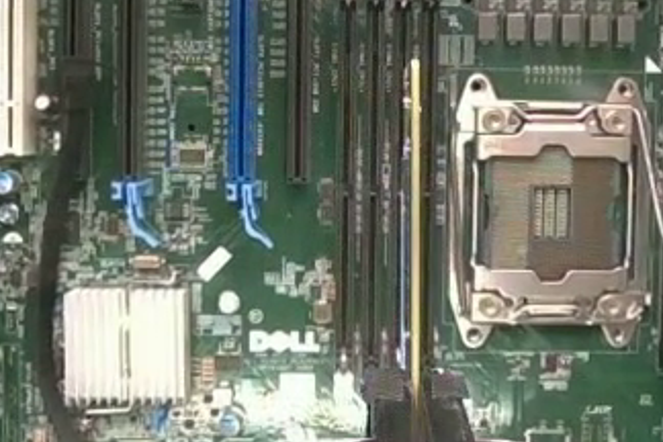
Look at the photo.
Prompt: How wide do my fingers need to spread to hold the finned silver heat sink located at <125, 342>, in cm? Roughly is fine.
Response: 5 centimeters

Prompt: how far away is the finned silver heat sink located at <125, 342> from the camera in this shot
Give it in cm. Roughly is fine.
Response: 30 centimeters

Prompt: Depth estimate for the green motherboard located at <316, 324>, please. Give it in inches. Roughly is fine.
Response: 12 inches

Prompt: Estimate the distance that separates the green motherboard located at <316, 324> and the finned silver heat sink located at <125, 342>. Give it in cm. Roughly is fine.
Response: 7 centimeters

